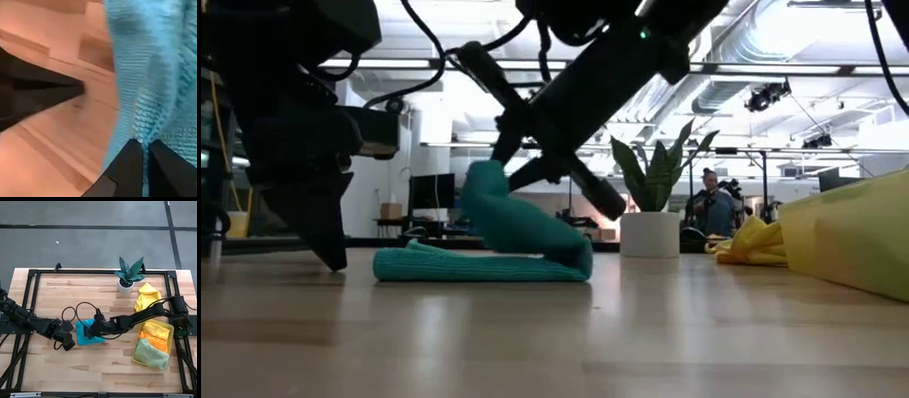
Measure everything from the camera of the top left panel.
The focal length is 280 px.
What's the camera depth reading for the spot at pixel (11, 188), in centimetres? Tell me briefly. Depth: 32.2 cm.
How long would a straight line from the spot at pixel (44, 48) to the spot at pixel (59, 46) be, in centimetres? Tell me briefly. Somewhere around 2.2 cm.
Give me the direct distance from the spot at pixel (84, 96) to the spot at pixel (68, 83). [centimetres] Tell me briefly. Looks like 2.1 cm.
